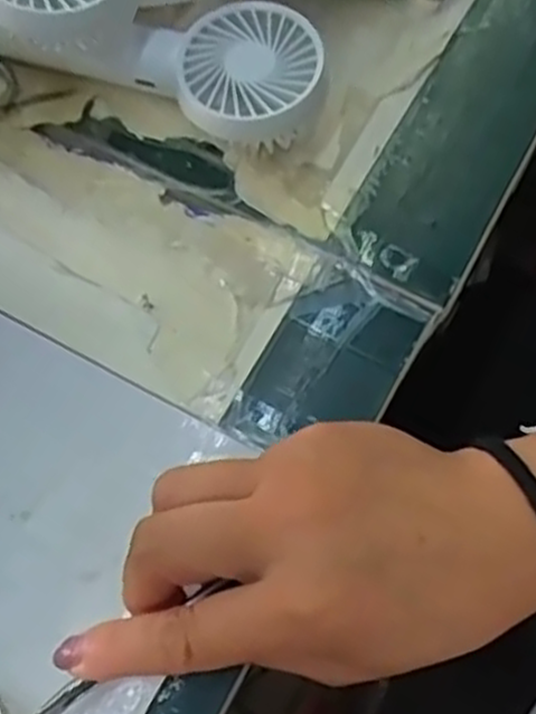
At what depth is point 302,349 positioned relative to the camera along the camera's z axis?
0.32 metres

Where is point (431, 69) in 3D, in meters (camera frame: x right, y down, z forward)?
(0.069, -0.120, 0.355)

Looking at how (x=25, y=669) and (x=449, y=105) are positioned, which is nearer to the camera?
(x=25, y=669)

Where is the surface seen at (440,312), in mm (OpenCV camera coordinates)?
(65, -17, 318)

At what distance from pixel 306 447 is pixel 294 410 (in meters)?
0.05

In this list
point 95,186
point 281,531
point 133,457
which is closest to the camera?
point 281,531

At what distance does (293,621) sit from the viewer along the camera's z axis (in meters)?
0.22

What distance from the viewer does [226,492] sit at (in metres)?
0.25

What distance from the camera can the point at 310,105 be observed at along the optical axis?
319 mm

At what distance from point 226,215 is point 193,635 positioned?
16.6 cm

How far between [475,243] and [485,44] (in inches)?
3.73

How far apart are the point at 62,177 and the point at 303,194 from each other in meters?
0.10

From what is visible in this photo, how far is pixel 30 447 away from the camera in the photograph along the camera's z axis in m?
0.31

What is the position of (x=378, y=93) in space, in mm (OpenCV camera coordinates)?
(46, -109, 350)

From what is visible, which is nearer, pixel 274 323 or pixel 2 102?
pixel 274 323

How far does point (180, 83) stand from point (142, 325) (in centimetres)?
9.2

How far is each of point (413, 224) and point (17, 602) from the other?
201 mm

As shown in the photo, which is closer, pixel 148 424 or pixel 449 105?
pixel 148 424

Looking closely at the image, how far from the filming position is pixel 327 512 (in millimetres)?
235

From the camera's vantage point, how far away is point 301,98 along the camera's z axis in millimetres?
313

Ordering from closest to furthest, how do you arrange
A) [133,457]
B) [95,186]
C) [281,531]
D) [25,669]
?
1. [281,531]
2. [25,669]
3. [133,457]
4. [95,186]

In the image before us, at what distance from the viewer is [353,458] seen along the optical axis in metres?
0.25

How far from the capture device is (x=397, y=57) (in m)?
0.35
